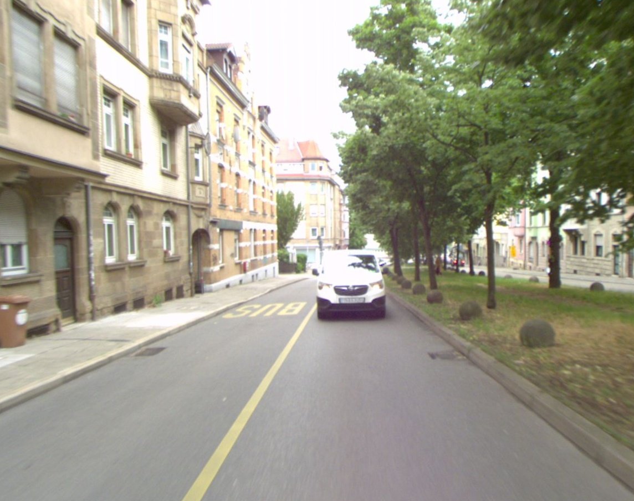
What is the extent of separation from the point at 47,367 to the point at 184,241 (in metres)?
12.3

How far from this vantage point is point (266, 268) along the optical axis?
1498 inches

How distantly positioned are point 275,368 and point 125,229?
9.06m

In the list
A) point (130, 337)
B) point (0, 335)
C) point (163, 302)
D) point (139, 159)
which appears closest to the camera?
point (0, 335)

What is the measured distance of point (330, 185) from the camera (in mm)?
76456

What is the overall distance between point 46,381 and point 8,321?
7.61 feet

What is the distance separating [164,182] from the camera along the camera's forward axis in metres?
18.2

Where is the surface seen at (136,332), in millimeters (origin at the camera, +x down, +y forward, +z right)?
(1904, 11855, -4170)

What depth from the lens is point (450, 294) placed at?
19.5m

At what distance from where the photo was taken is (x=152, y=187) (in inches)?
675

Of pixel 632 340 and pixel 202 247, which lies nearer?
pixel 632 340

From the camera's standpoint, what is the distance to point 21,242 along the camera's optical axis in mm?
10614

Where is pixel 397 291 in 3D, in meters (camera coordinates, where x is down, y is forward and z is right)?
(1.92, 23.35, 3.76)

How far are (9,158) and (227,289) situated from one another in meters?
18.3

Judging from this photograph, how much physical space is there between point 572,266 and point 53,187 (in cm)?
4158

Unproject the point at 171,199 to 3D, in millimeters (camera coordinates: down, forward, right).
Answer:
(-1872, 18926, -5334)

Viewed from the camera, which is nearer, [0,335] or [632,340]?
[632,340]

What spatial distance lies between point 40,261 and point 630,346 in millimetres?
11343

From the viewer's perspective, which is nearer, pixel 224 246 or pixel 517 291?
pixel 517 291

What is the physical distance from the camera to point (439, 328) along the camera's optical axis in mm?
10983

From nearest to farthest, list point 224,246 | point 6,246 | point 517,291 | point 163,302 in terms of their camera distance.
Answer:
1. point 6,246
2. point 163,302
3. point 517,291
4. point 224,246

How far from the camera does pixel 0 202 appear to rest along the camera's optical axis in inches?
395

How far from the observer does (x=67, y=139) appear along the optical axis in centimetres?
1055
